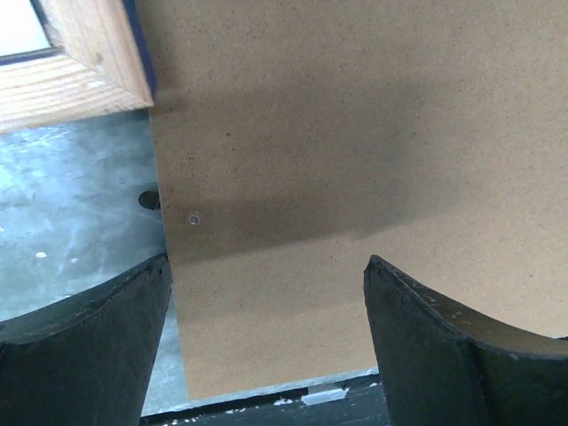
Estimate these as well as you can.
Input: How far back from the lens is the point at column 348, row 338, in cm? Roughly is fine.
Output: Close to 20 cm.
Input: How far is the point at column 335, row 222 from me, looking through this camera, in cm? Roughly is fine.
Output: The camera is 16 cm from the point at column 335, row 222.
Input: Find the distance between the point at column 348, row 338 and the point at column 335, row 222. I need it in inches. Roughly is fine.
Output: My estimate is 3 in.
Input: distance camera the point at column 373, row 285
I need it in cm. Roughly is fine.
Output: Maybe 13 cm.
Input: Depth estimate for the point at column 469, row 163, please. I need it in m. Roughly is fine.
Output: It's 0.16 m away.
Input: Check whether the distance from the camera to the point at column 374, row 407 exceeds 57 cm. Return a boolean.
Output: False
